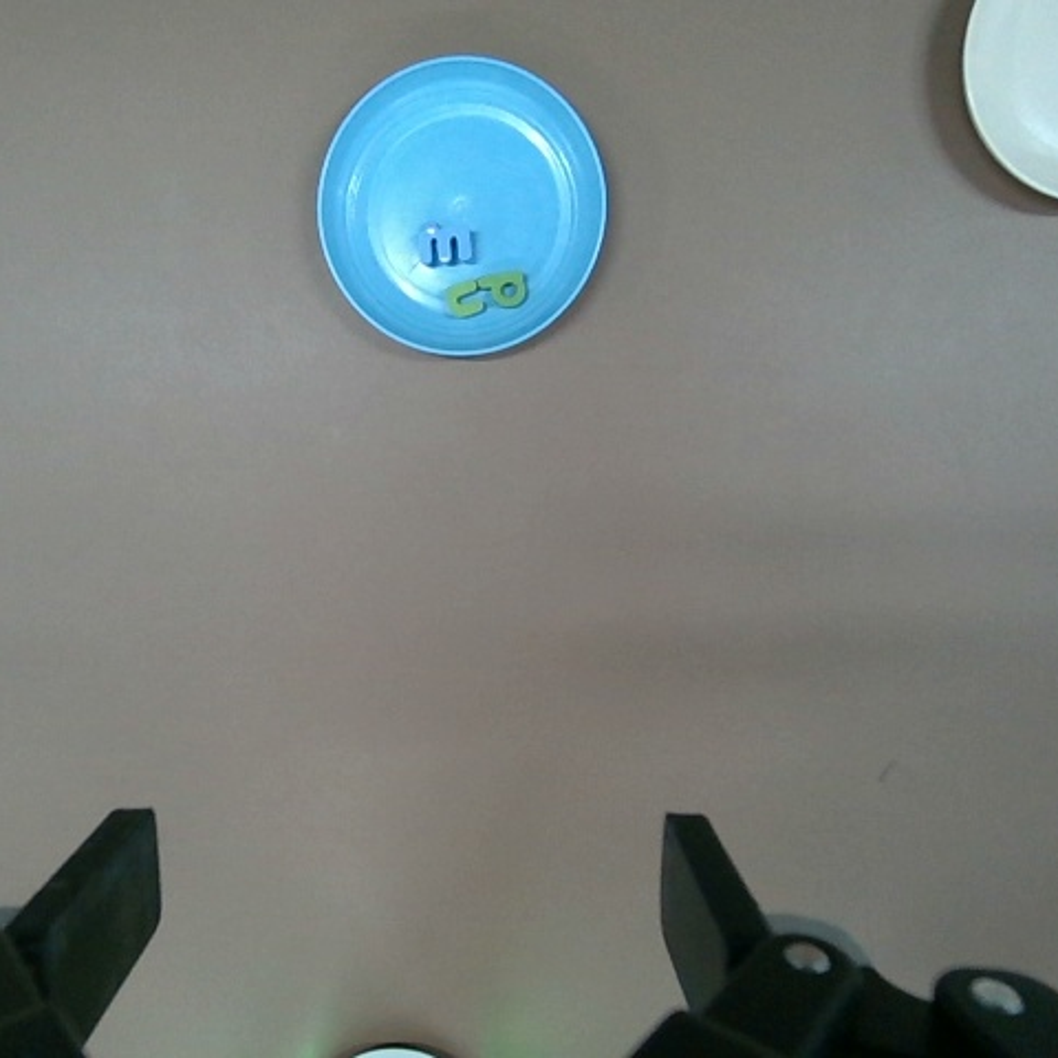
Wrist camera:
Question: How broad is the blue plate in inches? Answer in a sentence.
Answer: That'd be about 7.8 in.

